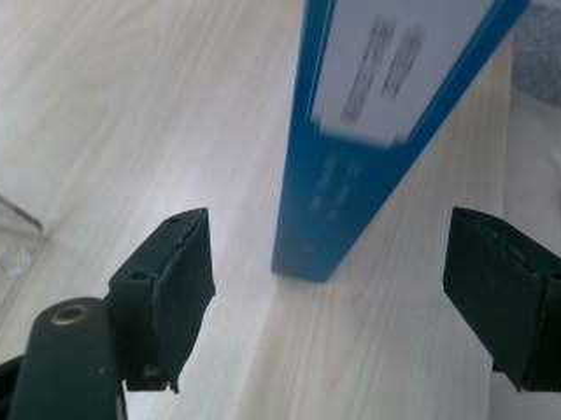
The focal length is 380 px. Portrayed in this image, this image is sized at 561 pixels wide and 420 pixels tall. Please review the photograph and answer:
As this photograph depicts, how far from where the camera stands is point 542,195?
0.28 meters

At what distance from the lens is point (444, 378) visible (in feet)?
0.56

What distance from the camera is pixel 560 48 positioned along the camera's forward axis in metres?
1.23

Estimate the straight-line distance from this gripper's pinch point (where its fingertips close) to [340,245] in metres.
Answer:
0.02

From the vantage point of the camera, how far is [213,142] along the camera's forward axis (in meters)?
0.22

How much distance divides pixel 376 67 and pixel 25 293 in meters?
0.19

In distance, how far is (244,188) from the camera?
20.5 cm

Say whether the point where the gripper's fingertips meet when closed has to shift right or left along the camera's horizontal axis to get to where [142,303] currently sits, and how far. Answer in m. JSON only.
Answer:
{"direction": "left", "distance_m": 0.037}

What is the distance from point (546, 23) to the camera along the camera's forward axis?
1.27 metres

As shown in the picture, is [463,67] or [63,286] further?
[63,286]

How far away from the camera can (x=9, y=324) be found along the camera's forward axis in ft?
0.56

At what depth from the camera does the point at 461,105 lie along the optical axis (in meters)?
0.24

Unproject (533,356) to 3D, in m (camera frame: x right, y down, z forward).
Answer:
(0.046, 0.026, 0.067)

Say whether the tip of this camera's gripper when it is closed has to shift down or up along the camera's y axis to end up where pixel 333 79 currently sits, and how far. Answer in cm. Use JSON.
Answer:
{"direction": "up", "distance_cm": 3.1}

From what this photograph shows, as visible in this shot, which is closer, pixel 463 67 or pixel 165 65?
pixel 463 67

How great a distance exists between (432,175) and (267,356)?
13.3 cm

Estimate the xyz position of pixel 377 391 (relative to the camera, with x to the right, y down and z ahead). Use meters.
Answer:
(0.043, 0.081, 0.167)

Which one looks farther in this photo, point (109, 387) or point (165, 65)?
point (165, 65)

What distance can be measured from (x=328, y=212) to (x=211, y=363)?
0.323 feet

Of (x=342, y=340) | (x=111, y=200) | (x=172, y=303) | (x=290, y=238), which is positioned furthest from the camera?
(x=111, y=200)

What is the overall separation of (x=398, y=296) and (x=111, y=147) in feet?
0.56

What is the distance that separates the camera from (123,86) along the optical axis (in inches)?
8.98

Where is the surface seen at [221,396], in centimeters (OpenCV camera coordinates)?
(-2.5, 8.1, 16.4)

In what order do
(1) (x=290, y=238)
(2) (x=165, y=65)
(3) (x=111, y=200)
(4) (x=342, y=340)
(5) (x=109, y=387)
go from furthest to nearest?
(2) (x=165, y=65), (3) (x=111, y=200), (4) (x=342, y=340), (1) (x=290, y=238), (5) (x=109, y=387)

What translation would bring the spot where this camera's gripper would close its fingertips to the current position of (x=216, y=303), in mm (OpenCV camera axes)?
(-43, 37, 67)

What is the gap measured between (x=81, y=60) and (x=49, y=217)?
10.4 centimetres

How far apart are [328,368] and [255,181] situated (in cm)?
10.1
